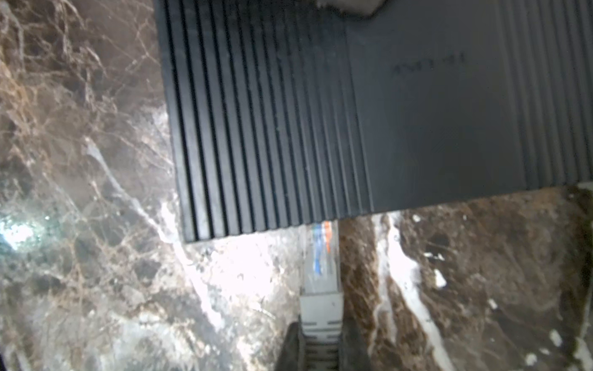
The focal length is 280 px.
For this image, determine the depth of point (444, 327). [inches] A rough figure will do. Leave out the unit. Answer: 4
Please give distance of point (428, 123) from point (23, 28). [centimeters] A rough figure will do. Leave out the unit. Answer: 15
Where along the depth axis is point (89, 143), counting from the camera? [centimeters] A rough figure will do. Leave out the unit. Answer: 11
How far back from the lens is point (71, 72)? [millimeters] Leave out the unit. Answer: 115
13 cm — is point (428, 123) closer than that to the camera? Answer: yes
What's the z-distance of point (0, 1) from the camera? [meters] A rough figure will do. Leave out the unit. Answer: 0.12
